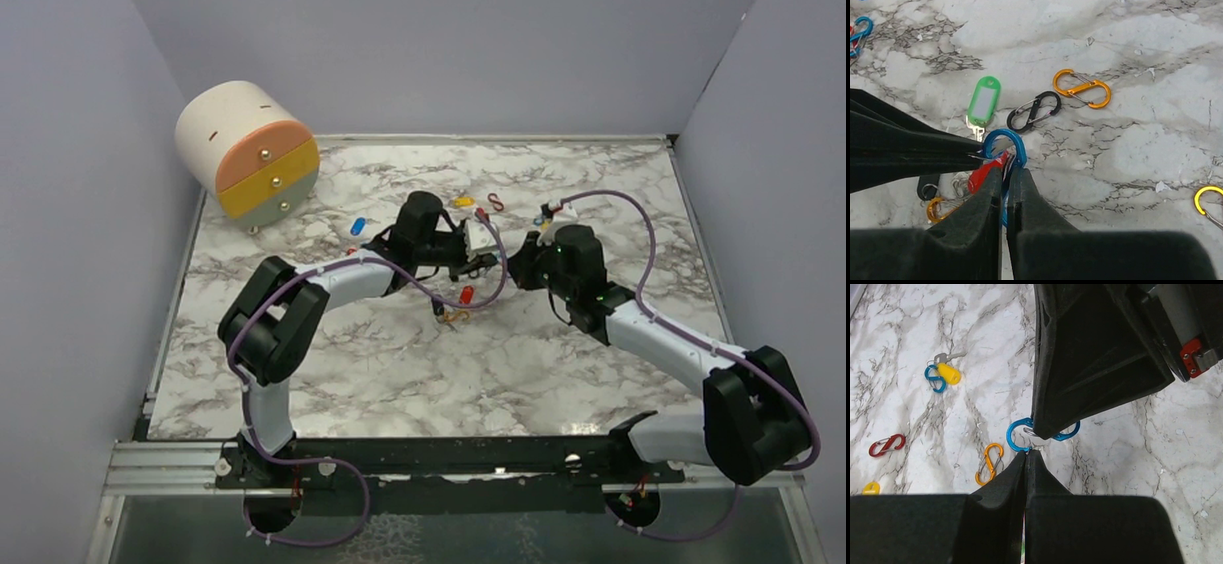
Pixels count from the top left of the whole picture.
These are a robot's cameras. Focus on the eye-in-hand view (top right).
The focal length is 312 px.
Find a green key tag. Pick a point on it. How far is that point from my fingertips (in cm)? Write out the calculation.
Where the fingertips would meet: pixel (1009, 173), depth ≈ 14.9 cm
Green key tag: pixel (984, 99), depth ≈ 28.8 cm
Forward = object depth − fingertip depth = 28.8 − 14.9 = 13.9 cm
Right of the fingertips ≈ -2.9 cm
Down from the fingertips ≈ -5.1 cm
Distance = √(forward² + right² + down²) = √(13.9² + (-2.9)² + (-5.1)²) = 15.1 cm
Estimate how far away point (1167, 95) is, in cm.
23.9
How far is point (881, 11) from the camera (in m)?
0.36
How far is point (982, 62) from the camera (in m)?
0.30
